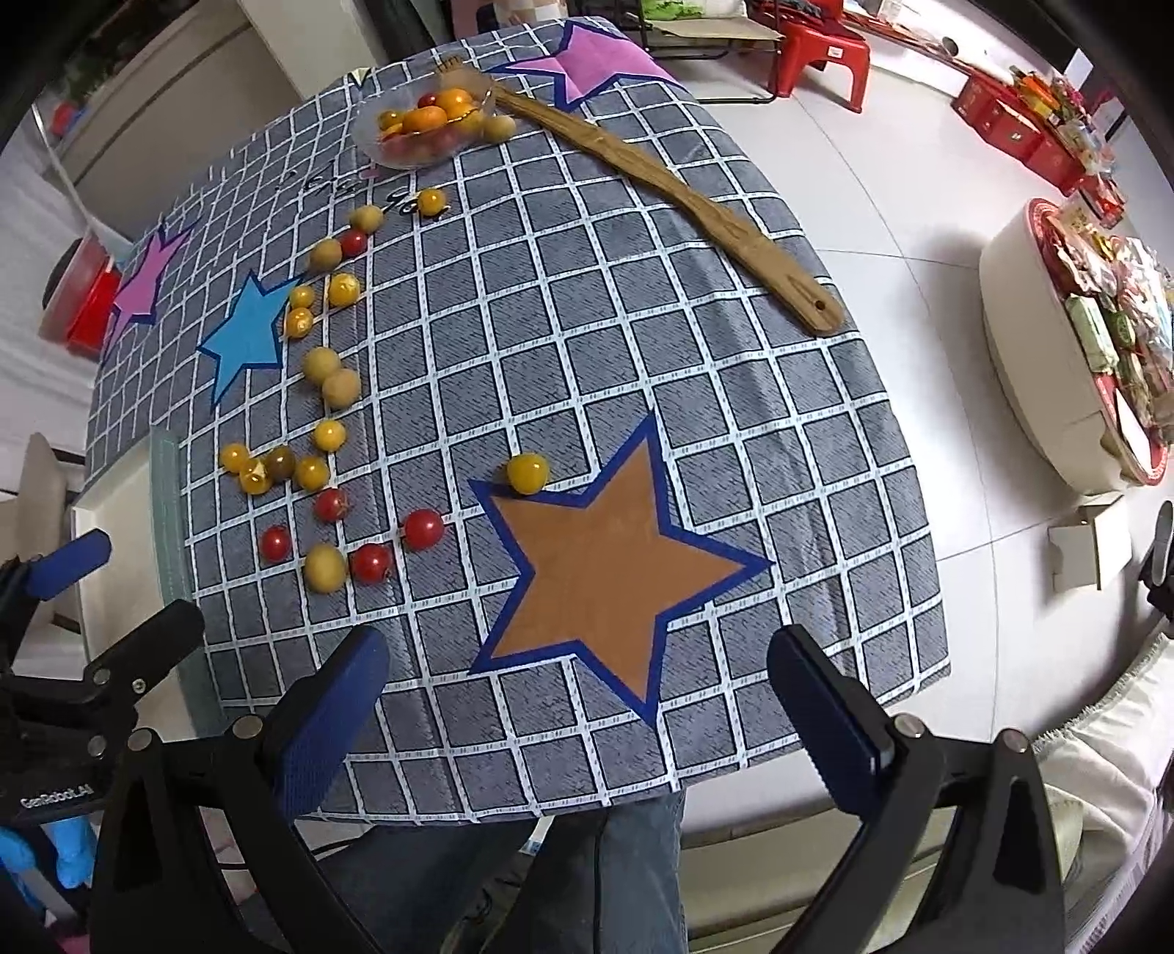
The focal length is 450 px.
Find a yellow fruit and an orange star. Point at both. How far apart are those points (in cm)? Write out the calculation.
Yellow fruit: pixel (320, 362), depth ≈ 27.2 cm
Orange star: pixel (605, 564), depth ≈ 25.6 cm
Difference across the image ≈ 23.9 cm
Depth difference = 27.2 - 25.6 = 1.6 cm
Straight-line distance = √(difference across the image² + depth difference²) = √(23.9² + 1.6²) = 24.0 cm
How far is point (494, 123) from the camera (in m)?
0.296
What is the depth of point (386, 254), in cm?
30.3
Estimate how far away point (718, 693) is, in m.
0.238
